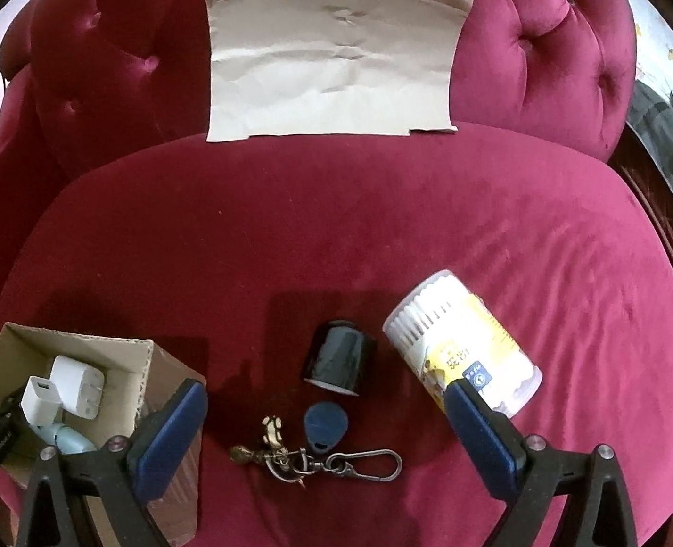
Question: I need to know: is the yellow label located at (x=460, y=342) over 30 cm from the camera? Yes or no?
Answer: no

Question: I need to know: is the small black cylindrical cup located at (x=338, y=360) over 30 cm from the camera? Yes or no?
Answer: no

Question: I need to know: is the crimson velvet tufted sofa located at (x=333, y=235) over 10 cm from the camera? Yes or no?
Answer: yes

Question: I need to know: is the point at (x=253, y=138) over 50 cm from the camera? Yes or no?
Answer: no

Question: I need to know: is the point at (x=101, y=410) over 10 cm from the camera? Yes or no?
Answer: yes

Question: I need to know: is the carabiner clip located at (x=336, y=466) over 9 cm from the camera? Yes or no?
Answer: yes

